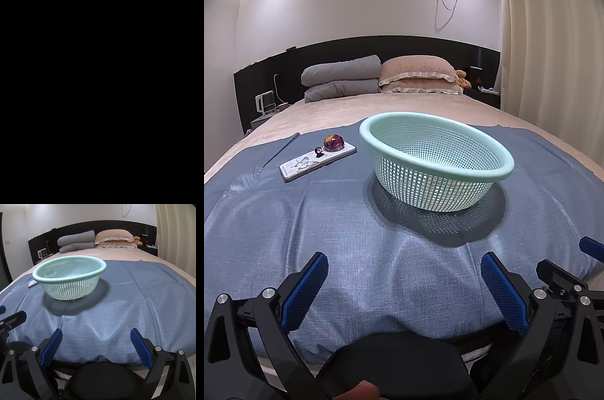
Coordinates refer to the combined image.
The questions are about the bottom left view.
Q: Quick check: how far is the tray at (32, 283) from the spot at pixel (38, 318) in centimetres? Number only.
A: 27.4
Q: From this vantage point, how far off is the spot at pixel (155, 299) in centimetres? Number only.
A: 21.7
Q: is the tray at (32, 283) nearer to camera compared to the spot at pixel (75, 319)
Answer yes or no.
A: No
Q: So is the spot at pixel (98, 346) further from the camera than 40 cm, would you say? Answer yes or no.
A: No
